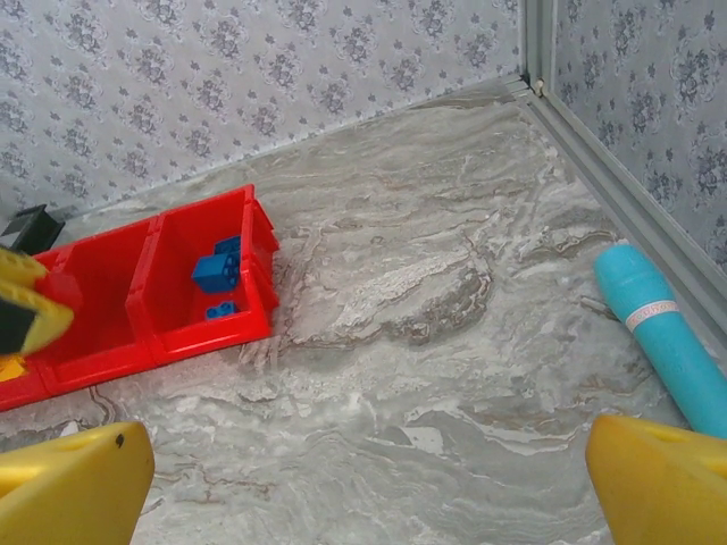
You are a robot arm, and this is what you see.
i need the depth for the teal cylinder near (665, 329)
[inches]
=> Maybe 12.3 inches.
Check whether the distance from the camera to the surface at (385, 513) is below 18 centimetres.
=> no
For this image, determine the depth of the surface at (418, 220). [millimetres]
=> The surface at (418, 220) sits about 508 millimetres away.
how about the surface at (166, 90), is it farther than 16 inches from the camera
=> yes
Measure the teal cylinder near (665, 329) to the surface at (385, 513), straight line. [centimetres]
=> Looks like 23.9 centimetres.
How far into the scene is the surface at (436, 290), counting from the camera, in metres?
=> Close to 0.437 metres.
